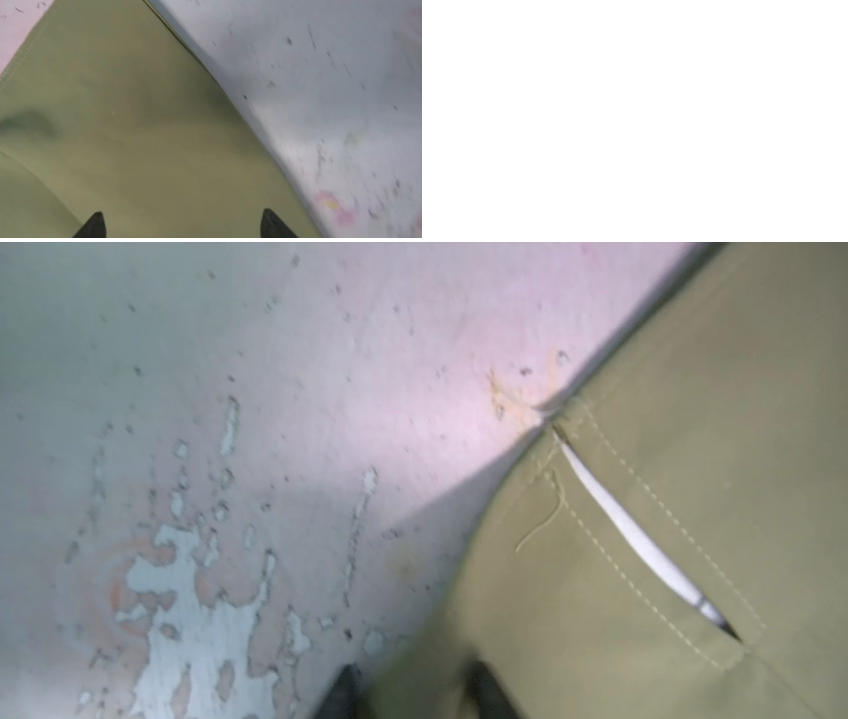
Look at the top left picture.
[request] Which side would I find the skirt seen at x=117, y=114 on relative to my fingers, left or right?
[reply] Pretty sure it's left.
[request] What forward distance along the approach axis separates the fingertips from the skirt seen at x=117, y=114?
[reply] Something like 0.098m.
